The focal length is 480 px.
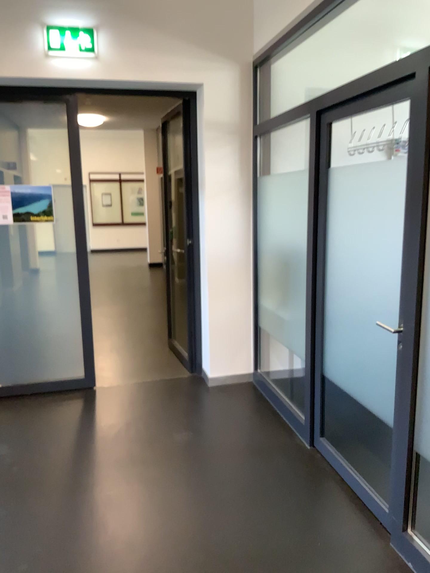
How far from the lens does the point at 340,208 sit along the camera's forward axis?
106 inches

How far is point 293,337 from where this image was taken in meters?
3.64

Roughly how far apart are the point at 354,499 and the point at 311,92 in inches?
114

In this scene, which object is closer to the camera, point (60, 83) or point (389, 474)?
point (389, 474)

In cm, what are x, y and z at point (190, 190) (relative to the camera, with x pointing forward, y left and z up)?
(413, 20, 77)

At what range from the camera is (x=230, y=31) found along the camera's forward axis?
12.2 feet

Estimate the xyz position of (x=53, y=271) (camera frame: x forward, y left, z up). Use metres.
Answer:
(3.94, 1.32, 0.08)

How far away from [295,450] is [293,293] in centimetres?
120

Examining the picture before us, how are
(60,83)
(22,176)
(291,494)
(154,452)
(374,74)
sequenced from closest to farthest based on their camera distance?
(374,74) → (291,494) → (154,452) → (60,83) → (22,176)

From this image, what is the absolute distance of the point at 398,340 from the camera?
6.76 feet

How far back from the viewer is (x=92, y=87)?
3539 mm

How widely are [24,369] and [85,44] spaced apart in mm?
2574

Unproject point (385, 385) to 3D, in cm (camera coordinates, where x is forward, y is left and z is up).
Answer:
(225, -80, -49)

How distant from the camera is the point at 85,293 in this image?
3930 mm

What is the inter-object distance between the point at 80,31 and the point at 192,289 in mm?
2189

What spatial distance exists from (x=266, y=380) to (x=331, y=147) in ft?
6.27

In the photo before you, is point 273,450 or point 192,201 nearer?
point 273,450

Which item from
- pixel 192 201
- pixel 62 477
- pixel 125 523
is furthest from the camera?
pixel 192 201

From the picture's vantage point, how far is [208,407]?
12.1 feet

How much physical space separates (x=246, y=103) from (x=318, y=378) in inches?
86.1

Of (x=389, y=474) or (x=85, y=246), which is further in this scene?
(x=85, y=246)

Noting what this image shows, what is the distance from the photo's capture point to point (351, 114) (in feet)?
8.10

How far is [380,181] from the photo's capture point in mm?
2244
